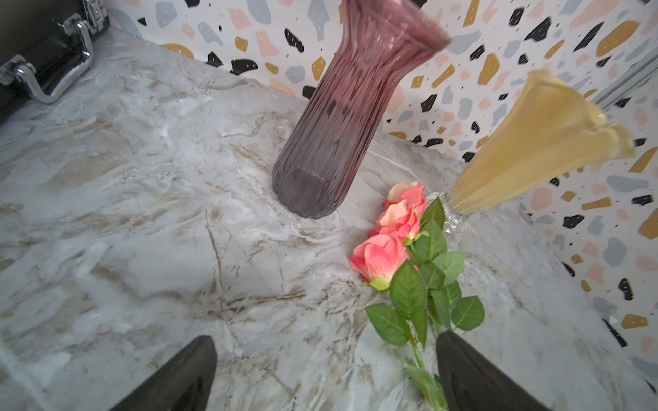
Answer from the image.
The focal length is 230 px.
claw alignment to the purple vase: 47 mm right, then 119 mm up.
the purple vase forward separation from the jaw tips along the approach axis: 135 mm.
